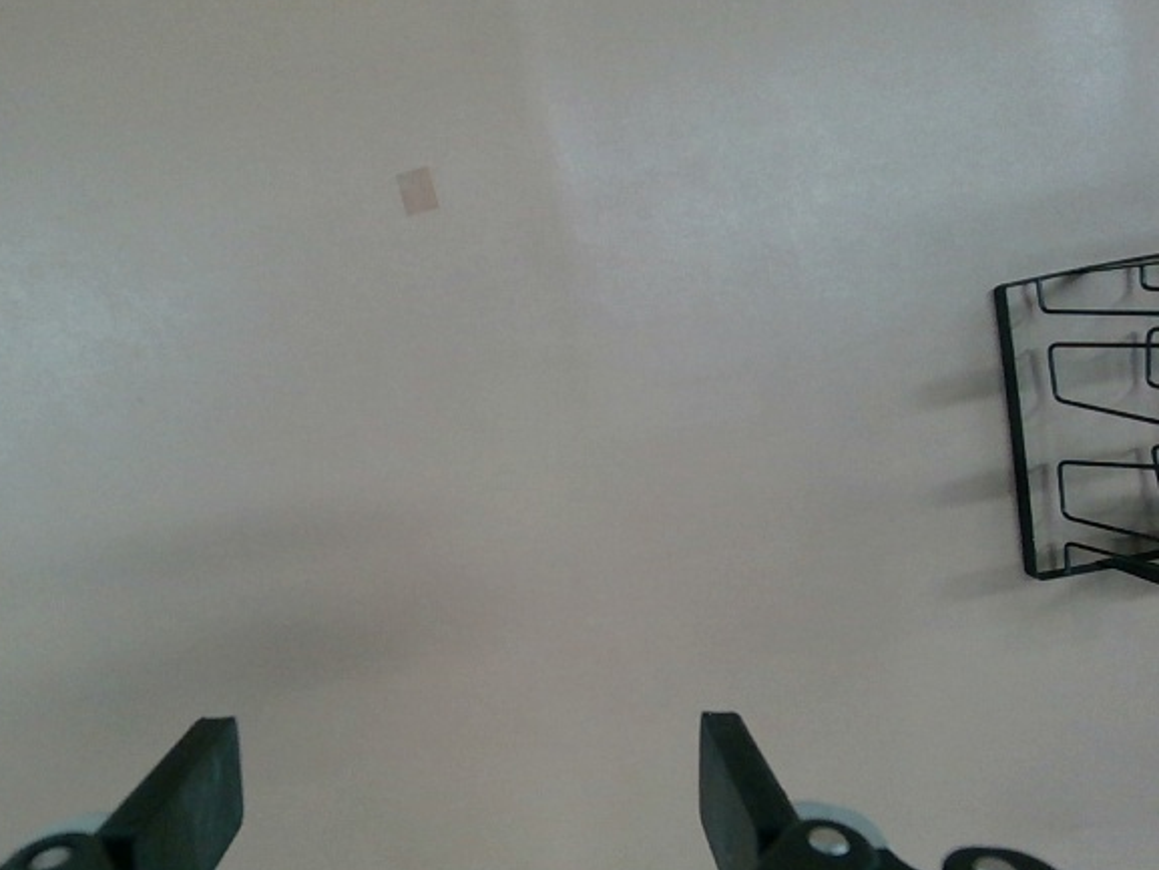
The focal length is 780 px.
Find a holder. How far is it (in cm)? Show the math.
Location: (1023, 437)
Endpoints: (1075, 270), (1075, 575)
Size in the image = 575 − 270 = 305 px
Actual size ≈ 22.9 cm
Distance from the camera = focal length × actual size ÷ size in the image = 780 × 22.9 ÷ 305 = 58.6 cm
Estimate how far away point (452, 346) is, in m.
0.56
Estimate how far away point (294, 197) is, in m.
0.55
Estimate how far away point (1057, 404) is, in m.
0.57
